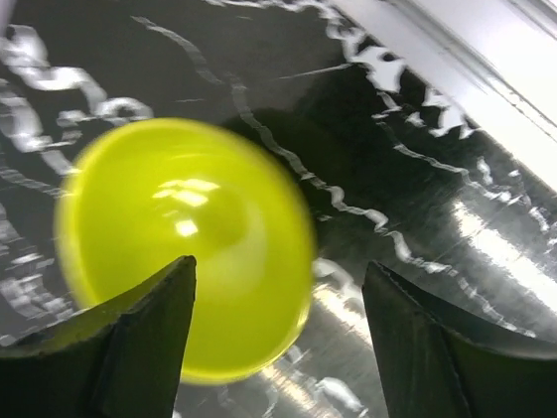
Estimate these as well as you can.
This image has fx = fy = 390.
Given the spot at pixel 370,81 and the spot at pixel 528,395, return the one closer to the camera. The spot at pixel 528,395
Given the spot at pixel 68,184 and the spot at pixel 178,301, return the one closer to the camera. The spot at pixel 178,301
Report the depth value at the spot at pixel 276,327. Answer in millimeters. Approx. 167 mm
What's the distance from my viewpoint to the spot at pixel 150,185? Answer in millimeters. Approx. 181 mm
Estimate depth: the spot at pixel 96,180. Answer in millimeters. Approx. 165 mm
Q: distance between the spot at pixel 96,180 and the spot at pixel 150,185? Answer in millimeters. Approx. 24 mm
